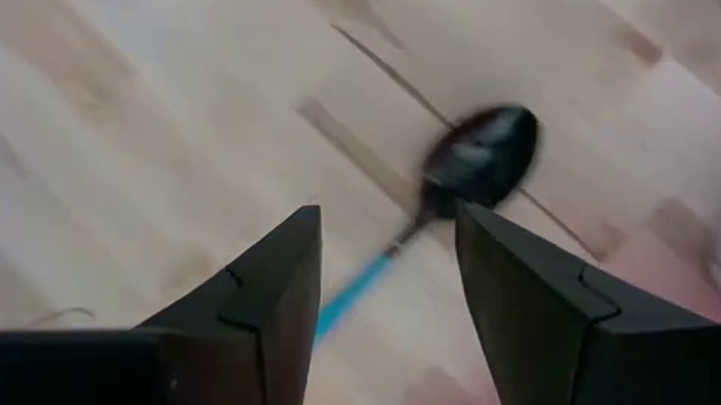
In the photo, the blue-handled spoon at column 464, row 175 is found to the right of the gripper.
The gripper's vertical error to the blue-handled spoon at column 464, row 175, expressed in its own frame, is 2.9 cm down.
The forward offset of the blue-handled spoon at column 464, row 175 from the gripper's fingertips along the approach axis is 9.7 cm.
